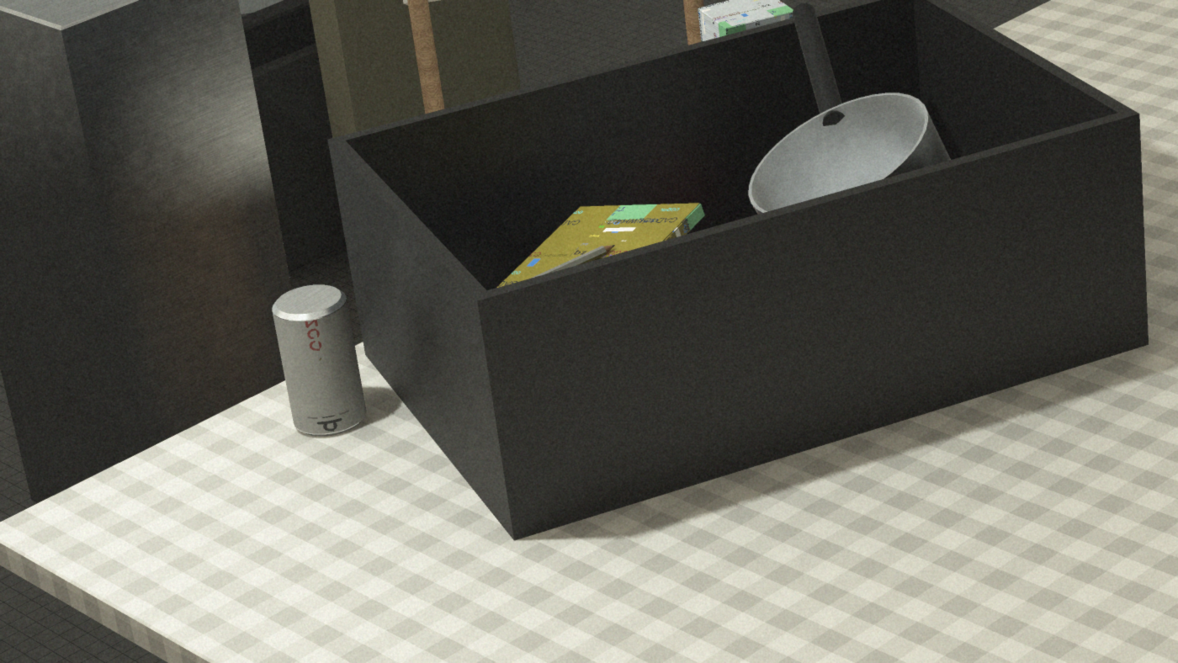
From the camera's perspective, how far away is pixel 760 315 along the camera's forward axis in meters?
2.371

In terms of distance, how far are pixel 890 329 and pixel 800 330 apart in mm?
85

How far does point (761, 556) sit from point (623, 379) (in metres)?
0.185

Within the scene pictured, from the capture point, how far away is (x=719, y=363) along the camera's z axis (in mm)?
2373

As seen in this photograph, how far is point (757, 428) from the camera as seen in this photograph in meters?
2.412

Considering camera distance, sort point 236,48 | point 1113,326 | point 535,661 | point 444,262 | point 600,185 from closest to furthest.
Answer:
point 535,661, point 444,262, point 1113,326, point 600,185, point 236,48

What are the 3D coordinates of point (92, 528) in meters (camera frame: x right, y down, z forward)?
(-0.425, 0.169, 2.468)

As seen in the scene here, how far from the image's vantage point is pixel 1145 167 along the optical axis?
2.869 m

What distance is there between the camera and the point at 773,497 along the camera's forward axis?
7.794ft

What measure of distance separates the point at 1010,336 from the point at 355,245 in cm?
59.7

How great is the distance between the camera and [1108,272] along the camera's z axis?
2.488 m

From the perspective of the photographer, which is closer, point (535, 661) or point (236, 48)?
point (535, 661)

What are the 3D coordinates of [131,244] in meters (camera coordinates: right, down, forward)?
(-0.599, -0.114, 3.780)

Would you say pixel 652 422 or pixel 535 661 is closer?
pixel 535 661

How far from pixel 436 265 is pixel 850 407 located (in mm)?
374

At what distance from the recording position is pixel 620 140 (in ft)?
8.874

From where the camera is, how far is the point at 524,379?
2.310 metres
